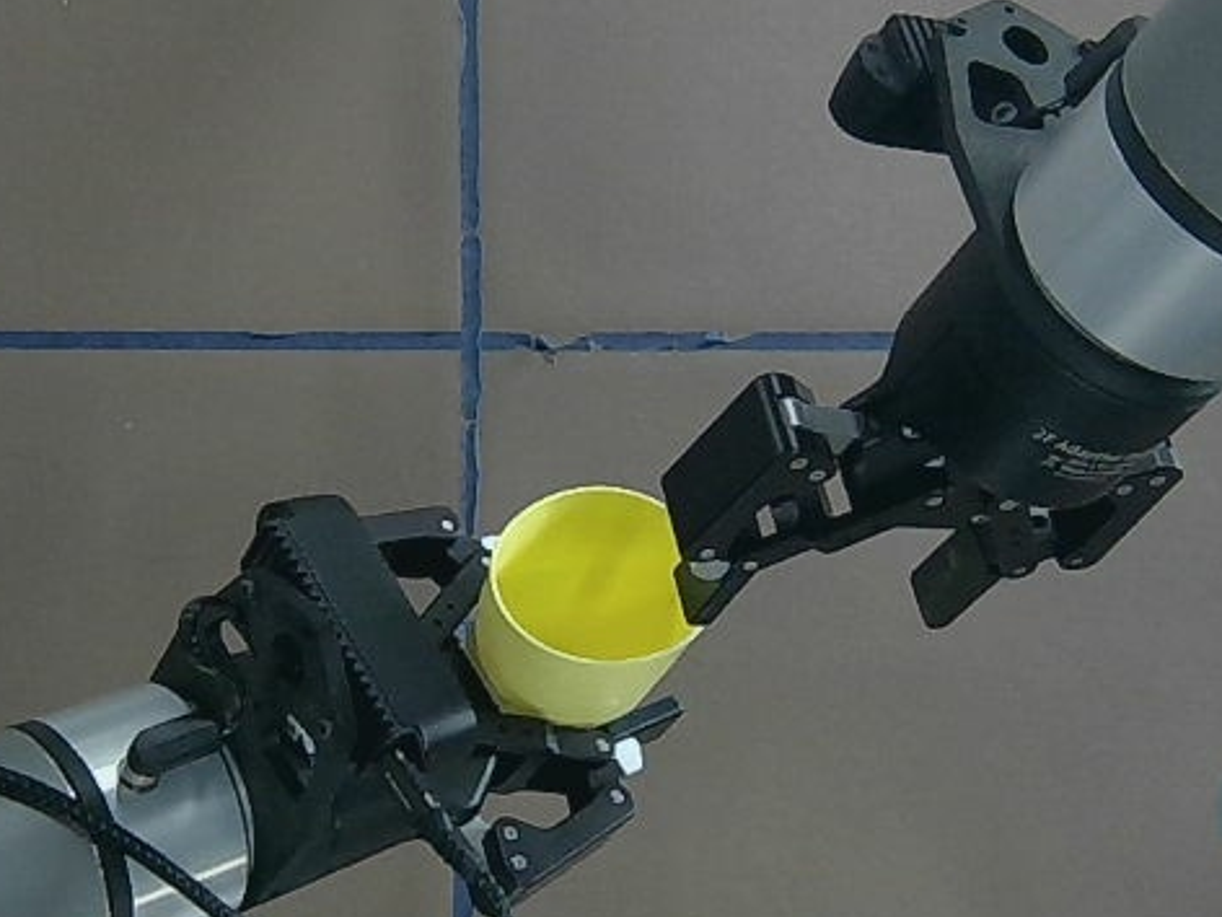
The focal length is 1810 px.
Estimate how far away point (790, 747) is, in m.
0.827
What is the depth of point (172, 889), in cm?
50.3
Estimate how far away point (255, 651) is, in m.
0.502
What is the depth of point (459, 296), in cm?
90.4
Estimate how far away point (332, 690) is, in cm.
48.0
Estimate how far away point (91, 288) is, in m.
0.904
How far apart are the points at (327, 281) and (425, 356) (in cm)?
6.6
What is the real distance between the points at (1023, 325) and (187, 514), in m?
0.500
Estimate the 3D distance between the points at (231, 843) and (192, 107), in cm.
54.0
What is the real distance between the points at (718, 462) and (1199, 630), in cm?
43.0
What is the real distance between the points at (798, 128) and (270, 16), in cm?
28.7
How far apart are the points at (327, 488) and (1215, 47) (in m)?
0.538
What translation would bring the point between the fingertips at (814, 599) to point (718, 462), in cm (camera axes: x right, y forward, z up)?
-4.1, -8.3, 4.1
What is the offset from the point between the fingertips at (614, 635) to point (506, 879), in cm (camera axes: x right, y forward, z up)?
-3.9, -8.9, -7.2
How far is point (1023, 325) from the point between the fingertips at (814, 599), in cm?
16.7
